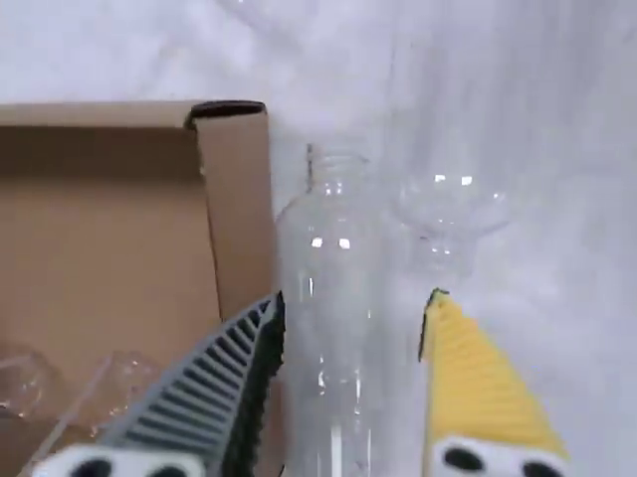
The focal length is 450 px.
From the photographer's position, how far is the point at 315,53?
156 mm

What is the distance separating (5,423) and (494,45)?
26.1cm

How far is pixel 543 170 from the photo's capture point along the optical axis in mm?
148

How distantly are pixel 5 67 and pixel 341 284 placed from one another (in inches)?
6.49

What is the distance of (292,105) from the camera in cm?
16.2

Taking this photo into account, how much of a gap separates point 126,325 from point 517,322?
0.159m

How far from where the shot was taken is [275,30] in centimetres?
15.7

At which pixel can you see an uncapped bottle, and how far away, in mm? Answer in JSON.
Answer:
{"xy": [328, 230], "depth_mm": 170}

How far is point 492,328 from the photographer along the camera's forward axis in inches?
6.53

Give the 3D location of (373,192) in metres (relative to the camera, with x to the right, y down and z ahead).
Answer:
(0.020, -0.017, 0.162)

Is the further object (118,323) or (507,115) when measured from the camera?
(118,323)

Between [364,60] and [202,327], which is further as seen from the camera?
[202,327]

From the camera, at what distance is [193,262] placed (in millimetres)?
181

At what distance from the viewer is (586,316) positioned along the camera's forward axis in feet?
0.516

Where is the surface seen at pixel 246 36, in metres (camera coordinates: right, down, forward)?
(-0.026, -0.072, 0.160)

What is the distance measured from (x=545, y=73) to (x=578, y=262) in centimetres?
6.3

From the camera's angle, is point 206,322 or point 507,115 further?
point 206,322

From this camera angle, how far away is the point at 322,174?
16.5 centimetres
